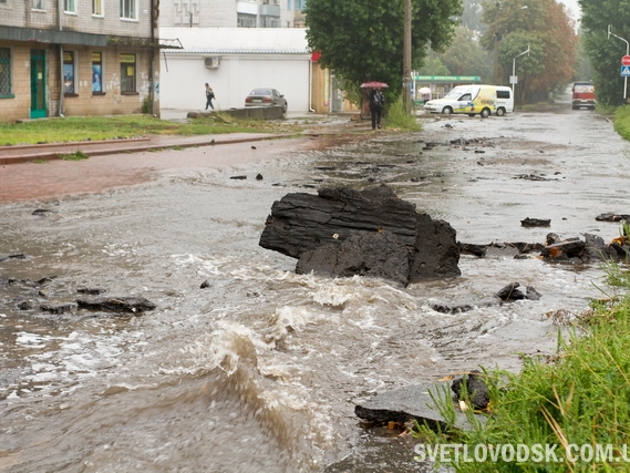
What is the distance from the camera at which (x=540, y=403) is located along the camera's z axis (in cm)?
403

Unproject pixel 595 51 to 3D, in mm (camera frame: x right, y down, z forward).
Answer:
(20138, -13293, 70751)

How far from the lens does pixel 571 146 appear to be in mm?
29658

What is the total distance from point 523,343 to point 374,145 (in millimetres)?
22528

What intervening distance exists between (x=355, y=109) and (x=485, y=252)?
59.7m

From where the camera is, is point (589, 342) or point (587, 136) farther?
point (587, 136)

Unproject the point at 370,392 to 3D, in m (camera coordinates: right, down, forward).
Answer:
(0.31, 0.87, 5.45)

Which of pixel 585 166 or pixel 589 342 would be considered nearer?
pixel 589 342

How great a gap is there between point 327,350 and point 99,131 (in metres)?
26.3

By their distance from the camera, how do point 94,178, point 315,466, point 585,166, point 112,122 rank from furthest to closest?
point 112,122, point 585,166, point 94,178, point 315,466

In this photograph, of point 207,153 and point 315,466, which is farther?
point 207,153

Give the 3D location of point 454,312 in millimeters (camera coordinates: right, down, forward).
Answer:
(1050, 575, 7401)

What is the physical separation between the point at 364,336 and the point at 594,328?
5.77 ft

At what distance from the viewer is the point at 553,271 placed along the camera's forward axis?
904 cm

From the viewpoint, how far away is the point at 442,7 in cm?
4707

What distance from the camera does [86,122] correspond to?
114ft

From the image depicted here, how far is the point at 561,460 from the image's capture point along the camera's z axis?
3.44 meters

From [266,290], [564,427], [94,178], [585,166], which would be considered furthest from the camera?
[585,166]

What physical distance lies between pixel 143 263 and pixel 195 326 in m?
2.49

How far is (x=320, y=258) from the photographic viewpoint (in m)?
8.70

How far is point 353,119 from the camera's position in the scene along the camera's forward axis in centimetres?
4992

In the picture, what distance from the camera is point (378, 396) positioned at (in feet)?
17.0

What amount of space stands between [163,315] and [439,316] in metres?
2.04
